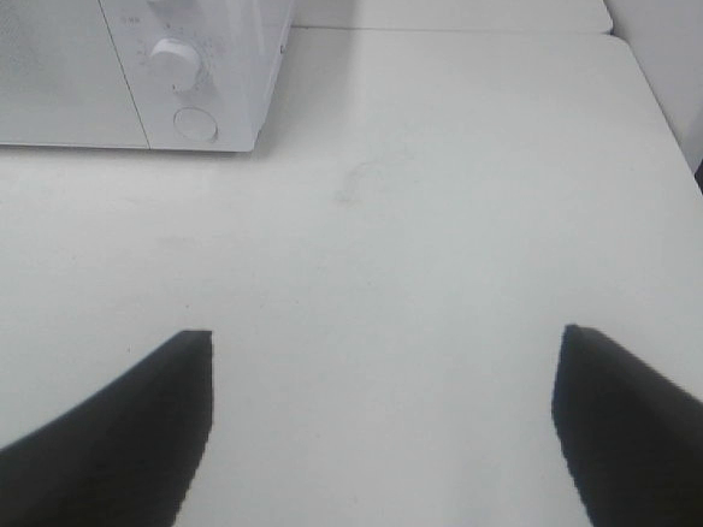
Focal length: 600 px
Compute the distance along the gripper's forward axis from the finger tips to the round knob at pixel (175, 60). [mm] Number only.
357
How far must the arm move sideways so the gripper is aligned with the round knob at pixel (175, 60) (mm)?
left by 147
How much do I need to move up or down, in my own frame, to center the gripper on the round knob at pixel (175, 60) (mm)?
up by 20
